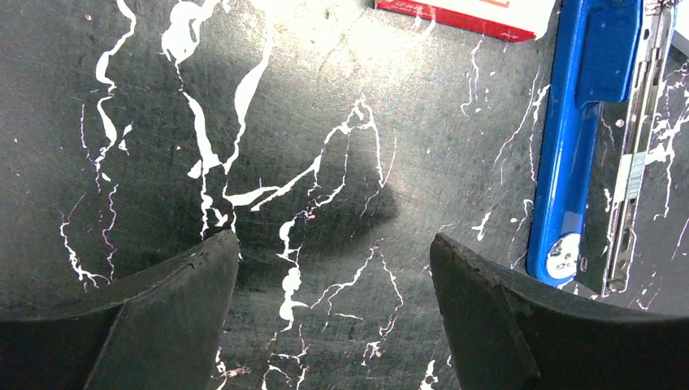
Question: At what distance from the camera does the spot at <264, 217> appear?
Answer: 150 millimeters

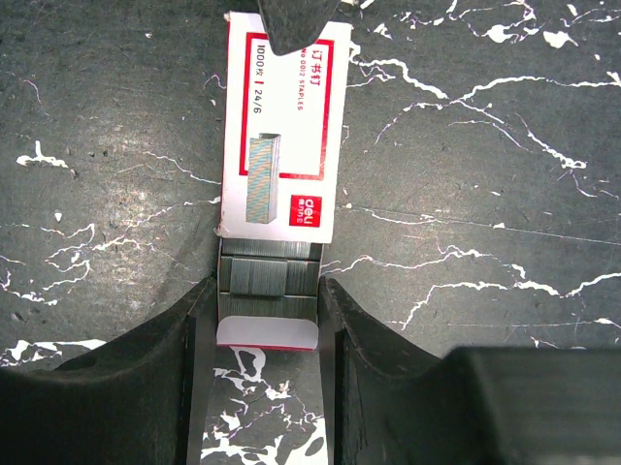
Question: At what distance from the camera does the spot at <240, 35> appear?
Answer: 124 millimeters

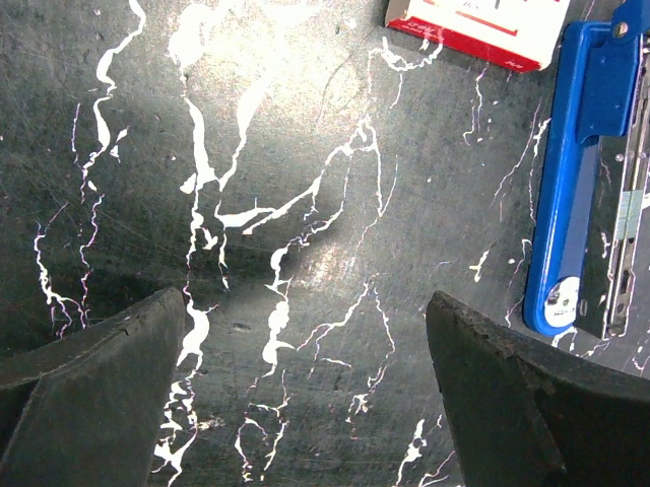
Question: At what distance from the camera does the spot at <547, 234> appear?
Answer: 216 millimeters

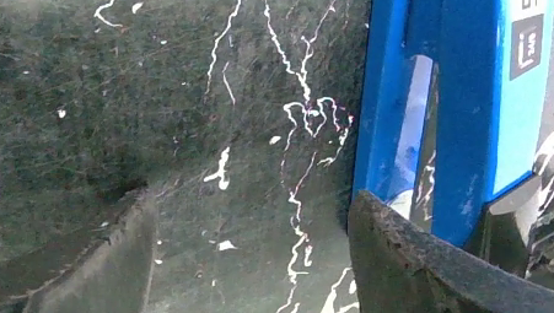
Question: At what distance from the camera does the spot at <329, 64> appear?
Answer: 160 millimeters

